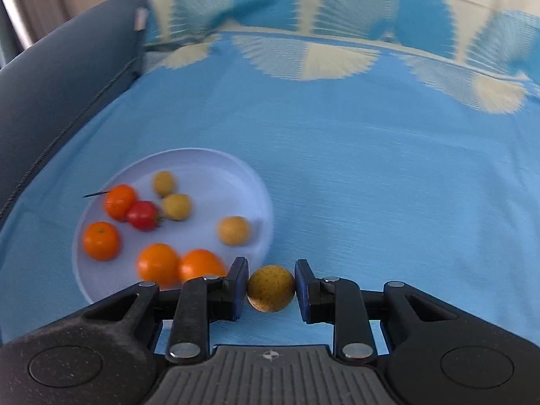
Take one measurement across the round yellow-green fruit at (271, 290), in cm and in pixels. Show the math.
True span ≈ 2.2 cm
Edges: (271, 264), (271, 312)
Span in the image = 312 - 264 = 48 px
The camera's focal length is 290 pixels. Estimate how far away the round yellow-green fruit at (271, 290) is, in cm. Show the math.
Distance = focal length × true span / span in the image = 290 × 2.2 / 48 = 13.3 cm
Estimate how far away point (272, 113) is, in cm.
37.1
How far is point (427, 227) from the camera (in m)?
0.248
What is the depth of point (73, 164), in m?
0.333
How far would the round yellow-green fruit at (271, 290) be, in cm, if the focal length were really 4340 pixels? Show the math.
Distance = focal length × true span / span in the image = 4340 × 2.2 / 48 = 198.9 cm
